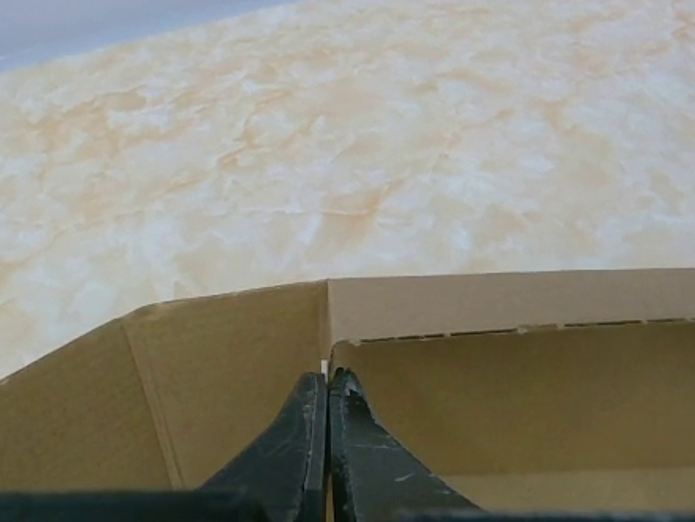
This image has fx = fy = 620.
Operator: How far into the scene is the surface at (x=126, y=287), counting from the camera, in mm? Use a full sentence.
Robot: The z-distance from the camera to the surface at (x=126, y=287) is 320 millimetres.
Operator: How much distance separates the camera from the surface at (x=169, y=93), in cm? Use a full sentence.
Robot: In this image, the depth of the surface at (x=169, y=93) is roughly 43.8 centimetres.
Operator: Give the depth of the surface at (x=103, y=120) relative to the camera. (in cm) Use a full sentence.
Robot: In camera coordinates, the surface at (x=103, y=120) has a depth of 41.8 centimetres.
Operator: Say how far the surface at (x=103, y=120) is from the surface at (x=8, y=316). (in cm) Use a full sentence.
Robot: The 3D distance between the surface at (x=103, y=120) and the surface at (x=8, y=316) comes to 16.5 centimetres.
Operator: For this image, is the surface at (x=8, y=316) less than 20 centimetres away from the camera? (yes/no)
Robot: no
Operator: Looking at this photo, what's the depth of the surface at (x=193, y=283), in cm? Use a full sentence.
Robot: The surface at (x=193, y=283) lies at roughly 32.1 centimetres from the camera.
